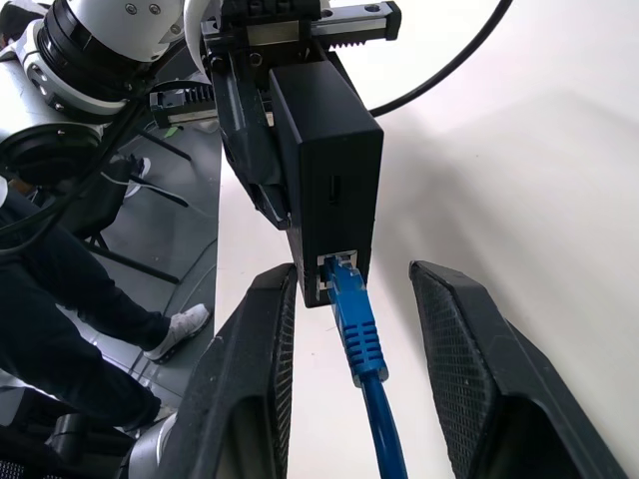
Given the surface at (365, 394) and the surface at (435, 254), the farther one from the lens is the surface at (435, 254).
The direct distance between the surface at (372, 403) and the surface at (435, 254) works out to 15 centimetres.
Relative to the camera, the surface at (458, 263) sits at a depth of 21 centimetres.
